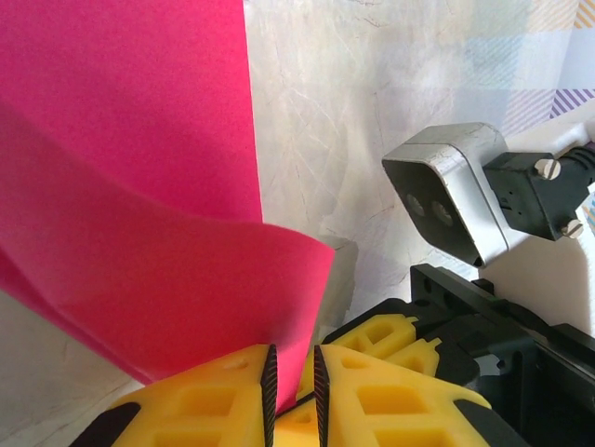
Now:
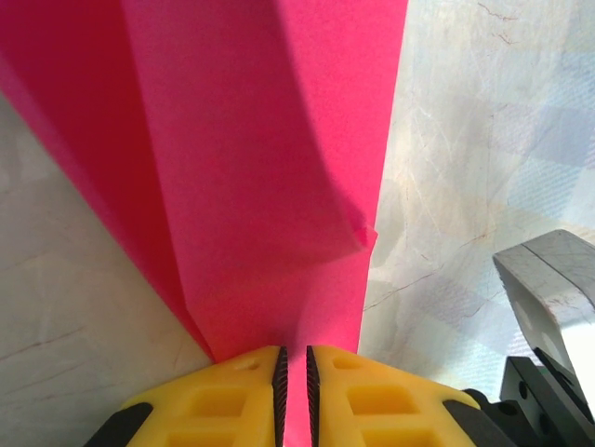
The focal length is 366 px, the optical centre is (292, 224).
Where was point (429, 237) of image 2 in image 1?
[332, 210]
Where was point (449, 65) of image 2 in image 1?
[316, 48]
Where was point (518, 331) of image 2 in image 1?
hidden
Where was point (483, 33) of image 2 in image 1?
[347, 17]
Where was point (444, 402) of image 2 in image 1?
on the gripper
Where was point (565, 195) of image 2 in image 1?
hidden
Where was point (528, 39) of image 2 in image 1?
[397, 22]
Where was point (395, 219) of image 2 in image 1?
[289, 195]
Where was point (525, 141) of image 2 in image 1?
[417, 115]
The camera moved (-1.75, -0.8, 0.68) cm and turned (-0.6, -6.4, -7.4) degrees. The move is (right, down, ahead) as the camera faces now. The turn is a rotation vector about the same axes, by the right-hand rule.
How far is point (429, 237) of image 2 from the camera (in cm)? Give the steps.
Same point in image 1: (332, 210)
Lens distortion: small
Without the rotation = (332, 210) rotated by (0.6, 6.4, 7.4) degrees = (376, 214)
Disparity in x = 376 − 429 = -53 px
Pixels from centre = 376 − 292 = 84 px
Depth = (focal length × move right − pixels from centre × move ahead) ÷ disparity = (366 × (-1.75) − 84 × 0.68) ÷ (-53) = (-640.5 − 57.12) ÷ (-53) = -697.62 ÷ (-53) = 13.2 cm
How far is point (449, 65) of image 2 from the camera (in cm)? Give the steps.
Same point in image 1: (316, 48)
Lens distortion: small
Without the rotation = (316, 48) rotated by (0.6, 6.4, 7.4) degrees = (381, 48)
Disparity in x = 381 − 449 = -68 px
Pixels from centre = 381 − 292 = 89 px
Depth = (focal length × move right − pixels from centre × move ahead) ÷ disparity = (366 × (-1.75) − 89 × 0.68) ÷ (-68) = (-640.5 − 60.52) ÷ (-68) = -701.02 ÷ (-68) = 10.3 cm
